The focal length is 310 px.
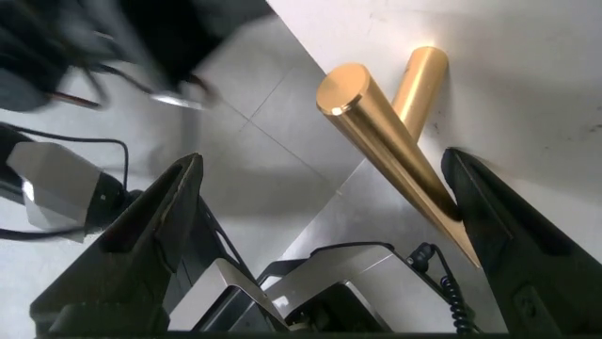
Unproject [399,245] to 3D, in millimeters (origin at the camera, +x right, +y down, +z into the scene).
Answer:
(250, 195, 785)

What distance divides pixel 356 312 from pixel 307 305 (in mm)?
113

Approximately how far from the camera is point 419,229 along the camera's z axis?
30.17 inches

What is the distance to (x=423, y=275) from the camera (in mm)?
694

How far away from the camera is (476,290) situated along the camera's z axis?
25.05 inches

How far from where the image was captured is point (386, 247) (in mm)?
728

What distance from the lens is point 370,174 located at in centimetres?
90.2

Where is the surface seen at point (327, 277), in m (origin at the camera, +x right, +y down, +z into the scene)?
(0.064, 0.260, 0.737)

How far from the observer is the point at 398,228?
31.62 inches

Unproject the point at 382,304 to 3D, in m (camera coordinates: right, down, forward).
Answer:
(0.183, 0.306, 0.693)

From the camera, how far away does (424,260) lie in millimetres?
711

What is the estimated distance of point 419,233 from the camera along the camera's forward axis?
75.8cm

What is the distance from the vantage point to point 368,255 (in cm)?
73.4
